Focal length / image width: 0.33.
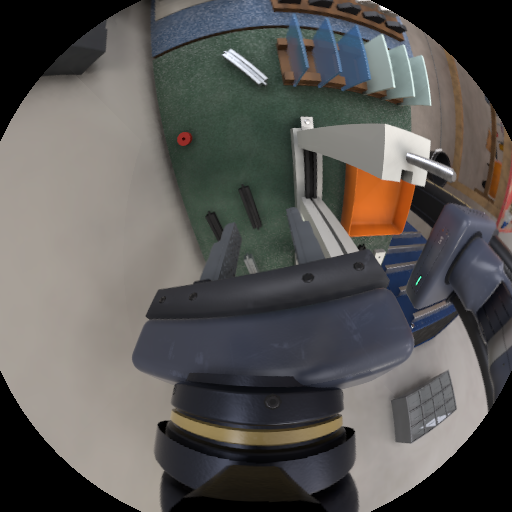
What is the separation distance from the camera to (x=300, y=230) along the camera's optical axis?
10.8 cm

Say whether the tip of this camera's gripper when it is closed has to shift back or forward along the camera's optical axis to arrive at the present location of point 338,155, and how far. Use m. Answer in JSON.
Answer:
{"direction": "back", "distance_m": 0.052}

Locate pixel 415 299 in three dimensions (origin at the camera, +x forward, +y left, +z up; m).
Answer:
(0.285, -0.409, -0.111)

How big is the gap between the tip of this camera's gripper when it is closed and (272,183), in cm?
18.7

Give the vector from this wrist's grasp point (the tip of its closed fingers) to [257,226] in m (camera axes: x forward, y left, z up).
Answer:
(0.201, 0.003, 0.033)

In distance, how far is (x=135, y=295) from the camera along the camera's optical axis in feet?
0.644

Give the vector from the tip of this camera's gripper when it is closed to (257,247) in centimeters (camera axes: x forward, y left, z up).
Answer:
(24.8, 0.3, -0.9)

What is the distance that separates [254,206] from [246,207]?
0.052ft

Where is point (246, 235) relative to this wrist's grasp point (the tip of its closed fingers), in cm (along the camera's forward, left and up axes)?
(22.8, 2.8, 1.8)

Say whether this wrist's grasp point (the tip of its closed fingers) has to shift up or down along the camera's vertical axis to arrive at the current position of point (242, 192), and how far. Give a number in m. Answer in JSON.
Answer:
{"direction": "up", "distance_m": 0.091}

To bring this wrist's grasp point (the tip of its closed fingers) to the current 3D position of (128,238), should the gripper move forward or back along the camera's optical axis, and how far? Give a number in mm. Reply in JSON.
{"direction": "forward", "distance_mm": 38}

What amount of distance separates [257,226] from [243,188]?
88 millimetres

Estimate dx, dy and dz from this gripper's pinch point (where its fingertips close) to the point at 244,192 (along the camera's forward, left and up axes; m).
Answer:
(0.153, 0.028, 0.092)

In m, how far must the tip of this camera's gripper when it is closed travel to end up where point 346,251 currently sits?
0.093

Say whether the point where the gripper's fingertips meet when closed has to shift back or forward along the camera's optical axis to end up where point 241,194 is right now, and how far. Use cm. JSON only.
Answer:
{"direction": "forward", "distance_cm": 15.2}

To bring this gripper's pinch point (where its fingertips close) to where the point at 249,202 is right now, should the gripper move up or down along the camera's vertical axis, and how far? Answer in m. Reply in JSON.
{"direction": "up", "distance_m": 0.076}

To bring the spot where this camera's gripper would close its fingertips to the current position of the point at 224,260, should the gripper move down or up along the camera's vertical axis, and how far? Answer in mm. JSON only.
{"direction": "down", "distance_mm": 32}

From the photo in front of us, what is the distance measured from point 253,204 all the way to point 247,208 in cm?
1.5

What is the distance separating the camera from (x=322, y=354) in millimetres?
37

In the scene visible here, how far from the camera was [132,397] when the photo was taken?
0.128 m
